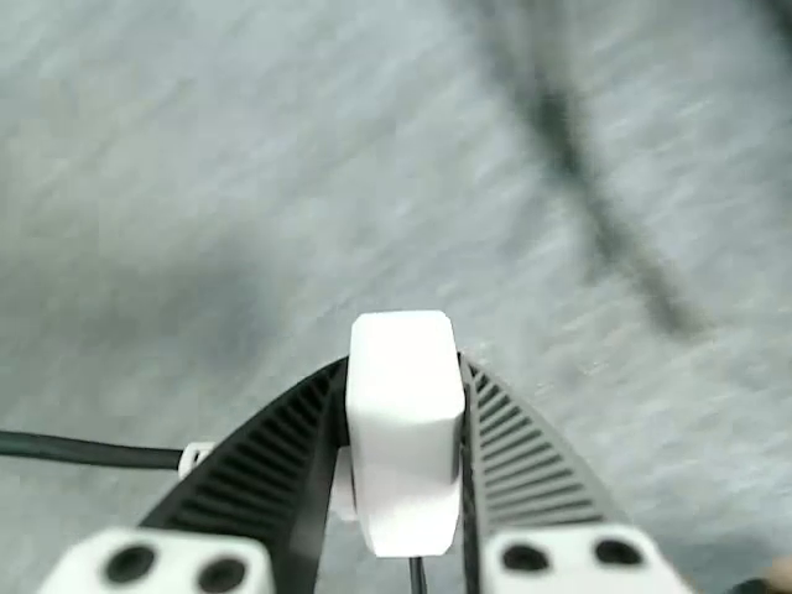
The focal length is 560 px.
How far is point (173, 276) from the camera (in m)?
0.196
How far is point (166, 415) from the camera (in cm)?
22.1
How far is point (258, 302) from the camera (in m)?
0.199
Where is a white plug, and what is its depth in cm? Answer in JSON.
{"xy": [399, 433], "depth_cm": 11.4}
